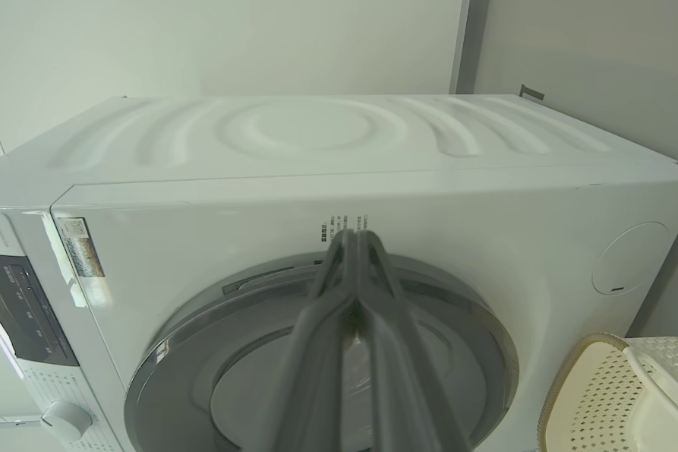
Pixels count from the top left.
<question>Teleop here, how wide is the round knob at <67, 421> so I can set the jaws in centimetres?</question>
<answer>~4.6 cm</answer>
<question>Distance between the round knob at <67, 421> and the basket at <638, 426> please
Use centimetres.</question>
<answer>~69.7 cm</answer>
